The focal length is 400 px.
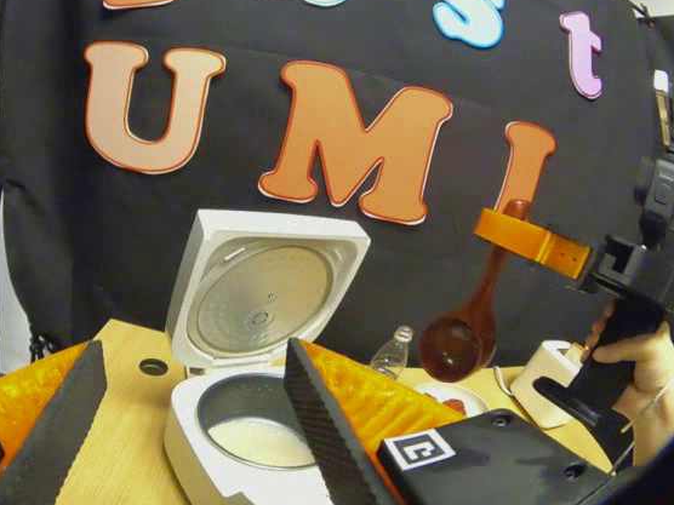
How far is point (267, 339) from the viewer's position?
0.493 m

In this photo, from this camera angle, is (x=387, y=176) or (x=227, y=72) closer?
(x=227, y=72)

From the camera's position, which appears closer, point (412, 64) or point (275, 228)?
point (275, 228)

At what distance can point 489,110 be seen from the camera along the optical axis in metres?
0.745

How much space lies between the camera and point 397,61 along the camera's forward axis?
26.56 inches

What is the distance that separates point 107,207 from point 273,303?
524 millimetres

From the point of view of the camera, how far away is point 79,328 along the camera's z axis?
2.855ft

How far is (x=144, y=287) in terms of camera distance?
0.802m

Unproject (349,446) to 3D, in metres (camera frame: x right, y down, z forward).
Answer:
(0.009, 0.058, 0.093)

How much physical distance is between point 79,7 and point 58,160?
1.332 feet

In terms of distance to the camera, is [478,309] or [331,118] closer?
[478,309]

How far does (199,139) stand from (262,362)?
473 mm

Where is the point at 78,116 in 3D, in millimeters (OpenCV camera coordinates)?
(-533, -323, 632)

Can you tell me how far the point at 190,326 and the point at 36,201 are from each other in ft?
2.053

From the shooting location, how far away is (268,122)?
66.9 cm

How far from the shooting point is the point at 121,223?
735mm

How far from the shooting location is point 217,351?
17.76 inches
